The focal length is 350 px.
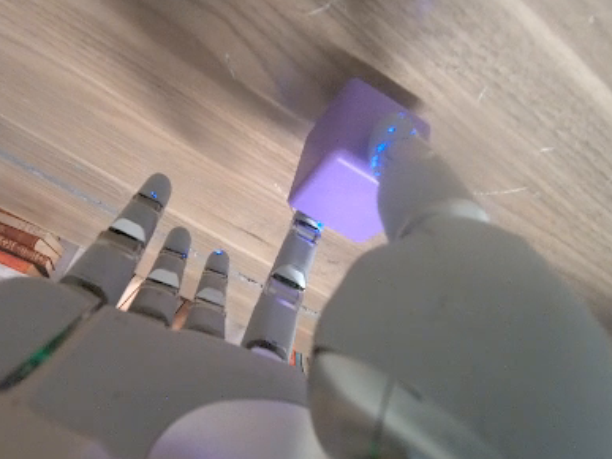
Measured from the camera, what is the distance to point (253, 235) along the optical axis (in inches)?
12.66

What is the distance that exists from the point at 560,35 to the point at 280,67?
100 millimetres

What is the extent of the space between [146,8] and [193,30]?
0.076 ft

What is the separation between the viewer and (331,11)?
0.141 meters

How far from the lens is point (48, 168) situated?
328mm

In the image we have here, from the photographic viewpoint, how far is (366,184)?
135 millimetres

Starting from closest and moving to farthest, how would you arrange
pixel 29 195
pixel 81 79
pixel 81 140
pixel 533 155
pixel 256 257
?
1. pixel 533 155
2. pixel 81 79
3. pixel 81 140
4. pixel 256 257
5. pixel 29 195

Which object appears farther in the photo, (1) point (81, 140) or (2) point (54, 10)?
(1) point (81, 140)

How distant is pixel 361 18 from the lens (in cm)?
14.0

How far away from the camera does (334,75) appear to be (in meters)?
0.163

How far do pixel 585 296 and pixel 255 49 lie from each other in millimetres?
253

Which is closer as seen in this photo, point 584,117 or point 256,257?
point 584,117

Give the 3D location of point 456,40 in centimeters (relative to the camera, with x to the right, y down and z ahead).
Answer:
(5.2, -6.3, 14.0)

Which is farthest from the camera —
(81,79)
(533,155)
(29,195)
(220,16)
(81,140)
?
(29,195)

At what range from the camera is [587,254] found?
223 mm

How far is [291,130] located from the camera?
19.8 cm

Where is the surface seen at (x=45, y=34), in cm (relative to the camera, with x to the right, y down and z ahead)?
(-14.6, -10.1, 18.2)

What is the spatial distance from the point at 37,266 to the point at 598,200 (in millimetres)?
672

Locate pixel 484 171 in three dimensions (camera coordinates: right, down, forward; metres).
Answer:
(0.085, -0.026, 0.190)

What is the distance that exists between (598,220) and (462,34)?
0.403 feet

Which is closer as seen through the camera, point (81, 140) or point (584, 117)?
point (584, 117)

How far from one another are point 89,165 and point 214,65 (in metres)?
0.197

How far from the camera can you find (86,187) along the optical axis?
1.112 feet
